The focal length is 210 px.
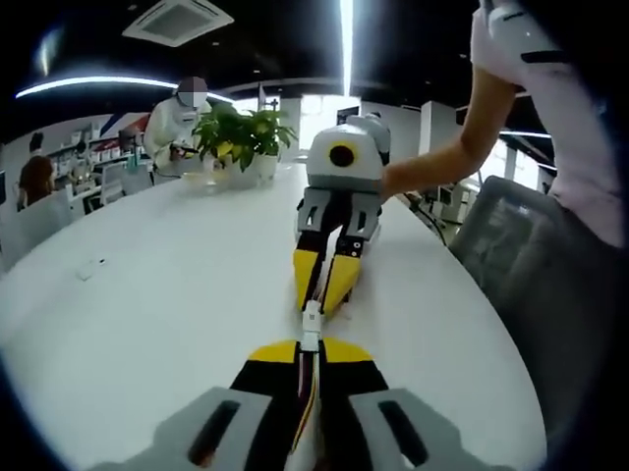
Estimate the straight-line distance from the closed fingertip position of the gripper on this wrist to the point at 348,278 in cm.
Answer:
6.1

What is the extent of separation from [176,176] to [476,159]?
59.87 inches

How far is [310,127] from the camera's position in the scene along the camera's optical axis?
4894 mm

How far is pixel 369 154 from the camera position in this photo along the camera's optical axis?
0.541 ft

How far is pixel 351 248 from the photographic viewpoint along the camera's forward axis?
7.19 inches

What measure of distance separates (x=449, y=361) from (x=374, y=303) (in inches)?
3.86

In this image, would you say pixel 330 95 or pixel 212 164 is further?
pixel 330 95

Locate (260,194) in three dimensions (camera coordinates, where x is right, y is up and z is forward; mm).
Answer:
(-159, 150, 604)

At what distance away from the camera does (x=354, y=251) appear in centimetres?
18.1

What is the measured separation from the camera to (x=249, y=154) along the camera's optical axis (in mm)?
604

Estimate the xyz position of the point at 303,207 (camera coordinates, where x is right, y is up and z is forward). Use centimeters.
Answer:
(-1.0, 3.8, 21.2)

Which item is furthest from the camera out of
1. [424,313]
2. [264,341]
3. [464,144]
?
[464,144]

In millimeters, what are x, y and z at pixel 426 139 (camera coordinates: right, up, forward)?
(2752, 2547, 4040)

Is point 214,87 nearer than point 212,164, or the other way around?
point 212,164

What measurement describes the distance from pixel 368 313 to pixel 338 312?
29 millimetres

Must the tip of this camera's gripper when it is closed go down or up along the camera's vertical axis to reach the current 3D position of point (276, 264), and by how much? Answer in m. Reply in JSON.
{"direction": "up", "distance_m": 0.025}

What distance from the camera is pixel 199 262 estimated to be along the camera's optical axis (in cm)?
24.7

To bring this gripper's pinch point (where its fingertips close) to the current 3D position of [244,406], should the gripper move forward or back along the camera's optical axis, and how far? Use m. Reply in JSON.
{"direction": "back", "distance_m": 0.069}

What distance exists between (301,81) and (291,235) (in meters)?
5.508

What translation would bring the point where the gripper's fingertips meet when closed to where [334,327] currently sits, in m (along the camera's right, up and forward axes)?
(0.021, -0.022, 0.045)

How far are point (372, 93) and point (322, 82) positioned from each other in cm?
129.2

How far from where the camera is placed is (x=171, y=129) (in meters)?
1.012

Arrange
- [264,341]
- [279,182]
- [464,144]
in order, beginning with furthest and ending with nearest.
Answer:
[279,182] > [464,144] > [264,341]

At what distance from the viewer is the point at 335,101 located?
4512mm

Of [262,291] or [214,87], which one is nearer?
[262,291]

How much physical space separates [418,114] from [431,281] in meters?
5.944

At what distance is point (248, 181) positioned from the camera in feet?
2.184
